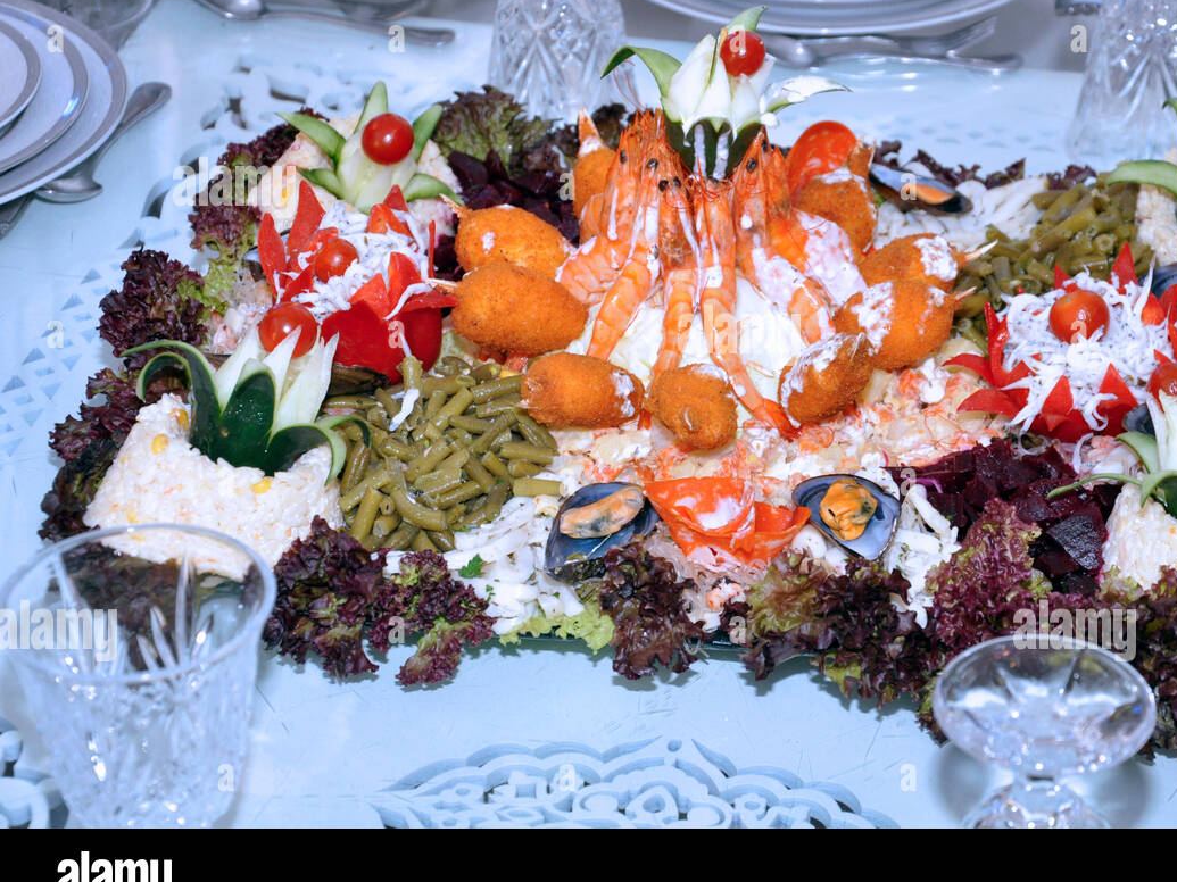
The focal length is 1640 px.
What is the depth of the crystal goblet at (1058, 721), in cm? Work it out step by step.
Edge pixels: (934, 715), (1158, 715)
Actual span: about 25.0 cm
Apparent span = 1158 - 934 = 224 px
Distance = focal length * actual span / apparent span = 1640 * 25.0 / 224 = 183.0 cm
